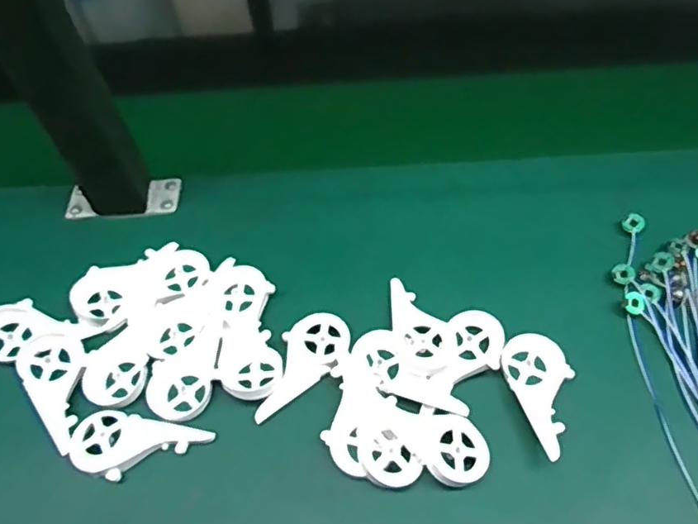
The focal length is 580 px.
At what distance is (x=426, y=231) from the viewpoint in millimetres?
494

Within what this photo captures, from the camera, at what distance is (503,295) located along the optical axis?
1.512 ft

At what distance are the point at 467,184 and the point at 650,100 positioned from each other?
0.720 ft

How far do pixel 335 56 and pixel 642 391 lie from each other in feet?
4.072

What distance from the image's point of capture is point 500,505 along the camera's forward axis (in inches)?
14.40

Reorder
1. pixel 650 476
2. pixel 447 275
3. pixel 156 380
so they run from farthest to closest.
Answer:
pixel 447 275, pixel 156 380, pixel 650 476

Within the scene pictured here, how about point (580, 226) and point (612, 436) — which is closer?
point (612, 436)

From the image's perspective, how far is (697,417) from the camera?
389mm

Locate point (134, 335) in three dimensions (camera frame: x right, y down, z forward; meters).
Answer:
(-0.165, 0.057, 0.446)

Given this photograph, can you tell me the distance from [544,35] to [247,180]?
4.202ft

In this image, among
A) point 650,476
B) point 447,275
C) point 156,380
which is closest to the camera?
point 650,476

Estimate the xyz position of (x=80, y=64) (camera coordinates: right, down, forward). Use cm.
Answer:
(-19.0, -13.9, 42.2)

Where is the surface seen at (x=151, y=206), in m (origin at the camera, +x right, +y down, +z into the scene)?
(-0.180, -0.050, 0.537)

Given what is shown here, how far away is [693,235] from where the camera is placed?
47.5 centimetres

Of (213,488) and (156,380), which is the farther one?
(156,380)

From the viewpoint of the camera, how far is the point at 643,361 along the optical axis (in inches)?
16.43

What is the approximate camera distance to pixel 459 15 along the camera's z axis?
1.491 m

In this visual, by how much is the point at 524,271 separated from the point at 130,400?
0.323 metres

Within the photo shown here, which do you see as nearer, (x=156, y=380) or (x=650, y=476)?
(x=650, y=476)

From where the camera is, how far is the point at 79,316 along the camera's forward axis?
1.505 feet

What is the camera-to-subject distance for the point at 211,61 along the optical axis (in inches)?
55.70

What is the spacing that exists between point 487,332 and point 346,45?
3.873 ft

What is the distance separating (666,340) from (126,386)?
0.406 meters
